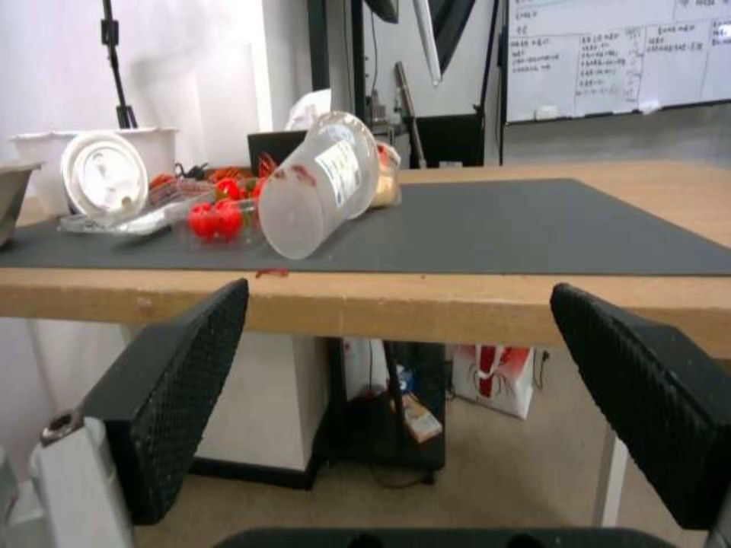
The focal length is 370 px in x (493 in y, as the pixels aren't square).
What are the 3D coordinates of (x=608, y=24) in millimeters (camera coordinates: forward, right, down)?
(2140, 1385, -1100)

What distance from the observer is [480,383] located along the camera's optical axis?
4.433 ft

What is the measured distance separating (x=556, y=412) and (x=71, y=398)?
1652mm

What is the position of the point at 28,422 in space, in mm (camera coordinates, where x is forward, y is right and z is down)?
(1133, -1050, 335)

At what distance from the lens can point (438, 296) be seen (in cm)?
21.7

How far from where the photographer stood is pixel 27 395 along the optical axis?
1.131 m

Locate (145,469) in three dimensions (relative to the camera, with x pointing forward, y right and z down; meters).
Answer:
(0.066, -0.040, 0.026)

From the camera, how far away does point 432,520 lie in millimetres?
1007

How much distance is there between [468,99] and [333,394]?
2.025 m

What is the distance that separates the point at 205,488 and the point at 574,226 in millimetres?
1161

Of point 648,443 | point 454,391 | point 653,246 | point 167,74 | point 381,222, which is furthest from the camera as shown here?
point 454,391

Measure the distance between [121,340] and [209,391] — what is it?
1242mm

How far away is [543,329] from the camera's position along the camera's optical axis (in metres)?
0.198

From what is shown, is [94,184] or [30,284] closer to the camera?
[30,284]

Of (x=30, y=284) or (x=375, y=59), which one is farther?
(x=375, y=59)

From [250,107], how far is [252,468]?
78.1 cm

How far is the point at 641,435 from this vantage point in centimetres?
8.4

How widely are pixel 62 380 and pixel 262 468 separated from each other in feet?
2.300

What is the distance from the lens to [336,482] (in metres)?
1.118

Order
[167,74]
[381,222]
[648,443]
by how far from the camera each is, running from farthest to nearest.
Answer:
[167,74], [381,222], [648,443]

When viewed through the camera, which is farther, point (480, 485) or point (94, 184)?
point (480, 485)

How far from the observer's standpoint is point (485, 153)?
8.633 feet

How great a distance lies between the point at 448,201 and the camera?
0.459m
